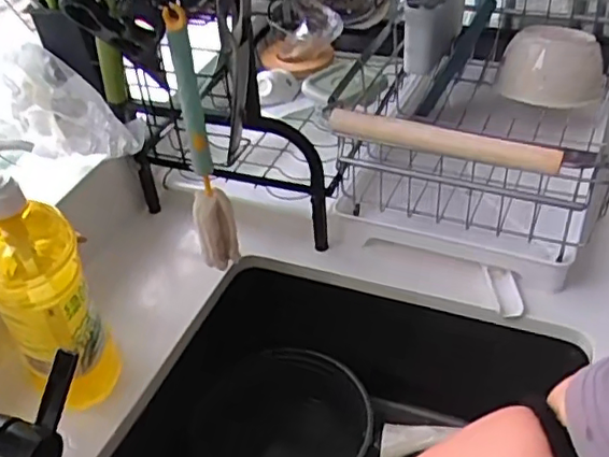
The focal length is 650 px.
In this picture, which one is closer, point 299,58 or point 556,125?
point 556,125

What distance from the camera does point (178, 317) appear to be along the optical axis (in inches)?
33.79

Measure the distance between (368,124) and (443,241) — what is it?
0.572 ft

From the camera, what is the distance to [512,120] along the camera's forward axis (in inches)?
31.92

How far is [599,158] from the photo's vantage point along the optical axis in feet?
1.780

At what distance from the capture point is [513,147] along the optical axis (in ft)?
1.681

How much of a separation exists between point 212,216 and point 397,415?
347mm

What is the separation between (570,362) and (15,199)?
52.6cm

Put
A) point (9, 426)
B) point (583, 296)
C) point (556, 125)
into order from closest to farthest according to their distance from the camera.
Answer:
point (9, 426), point (583, 296), point (556, 125)

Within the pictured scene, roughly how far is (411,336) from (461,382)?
0.253ft

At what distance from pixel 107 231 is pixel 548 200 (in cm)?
51.4

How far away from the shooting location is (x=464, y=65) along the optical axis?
881 mm

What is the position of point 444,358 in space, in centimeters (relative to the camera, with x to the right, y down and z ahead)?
(15.2, 14.2, 71.2)

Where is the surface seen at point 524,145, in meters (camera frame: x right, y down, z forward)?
(0.169, -0.063, 0.511)

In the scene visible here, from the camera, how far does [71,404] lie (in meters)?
0.564

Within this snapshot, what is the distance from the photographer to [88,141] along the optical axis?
0.624m

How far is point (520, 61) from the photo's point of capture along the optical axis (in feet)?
2.628

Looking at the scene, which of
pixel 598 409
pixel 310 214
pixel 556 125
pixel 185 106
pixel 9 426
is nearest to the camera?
pixel 598 409

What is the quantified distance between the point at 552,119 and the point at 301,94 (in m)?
0.301

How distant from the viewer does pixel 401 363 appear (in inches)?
29.11

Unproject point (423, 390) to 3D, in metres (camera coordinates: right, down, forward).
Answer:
(0.136, 0.187, 0.751)

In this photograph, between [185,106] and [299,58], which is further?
[299,58]
